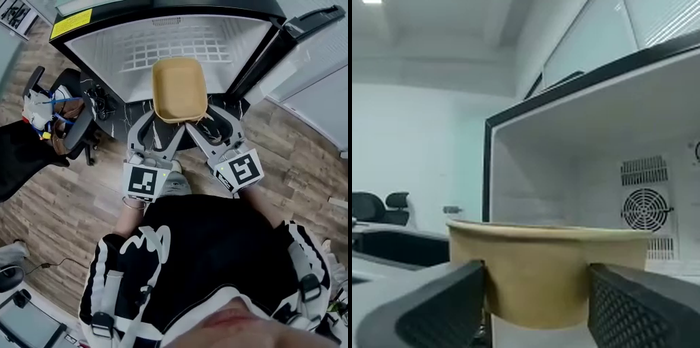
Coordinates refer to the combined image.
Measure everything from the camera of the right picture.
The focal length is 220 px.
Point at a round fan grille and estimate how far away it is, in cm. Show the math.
Position in the image: (645, 209)
Endpoints: (624, 202), (667, 217)
Apparent size = √((667 - 624)² + (217 - 202)²) = 46 px
Actual size ≈ 8.2 cm
Distance = focal length · actual size / apparent size = 220 · 8.2 / 46 = 39.2 cm
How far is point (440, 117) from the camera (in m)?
2.530
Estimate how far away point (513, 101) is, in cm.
294.9
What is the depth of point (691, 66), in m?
0.191
